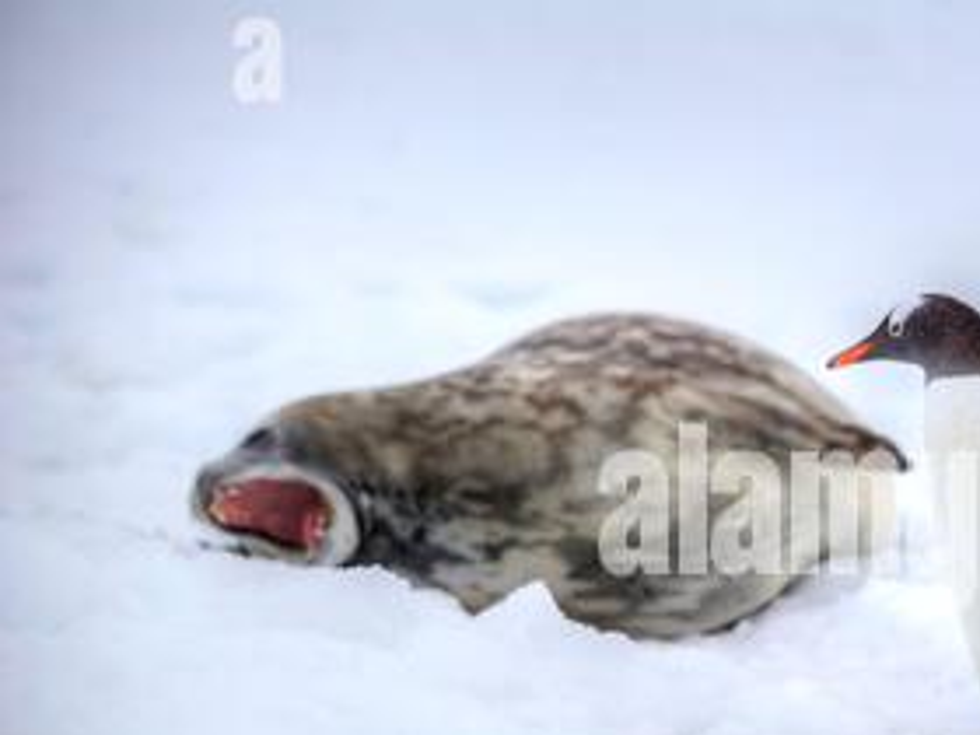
How far back from the lens is the point at (617,425) in centimeters? Use a full sentence.
=> The scene depth at the point at (617,425) is 403 cm.
How far back from the lens is the seal in centimeters? Use a full sentence.
=> The scene depth at the seal is 395 cm.
How far back from the lens is the point at (635,432) in centimeters? Use a full sentence.
=> The scene depth at the point at (635,432) is 402 cm.
